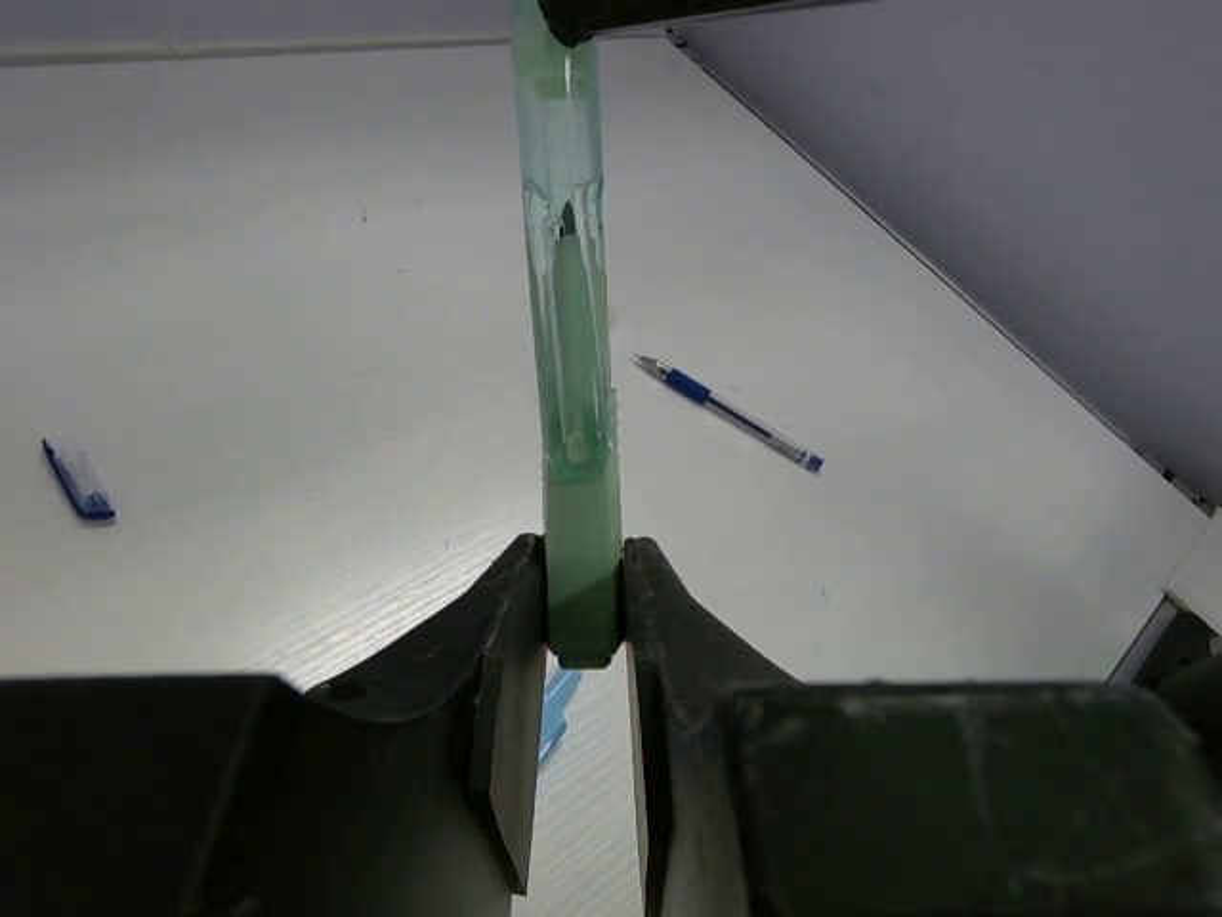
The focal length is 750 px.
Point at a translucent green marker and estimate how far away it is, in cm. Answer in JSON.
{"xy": [554, 75], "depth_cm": 11.1}
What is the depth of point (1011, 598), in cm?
46.2
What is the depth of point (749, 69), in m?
0.812
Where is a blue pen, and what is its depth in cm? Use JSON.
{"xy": [676, 381], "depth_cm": 47.5}
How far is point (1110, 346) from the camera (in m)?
0.646
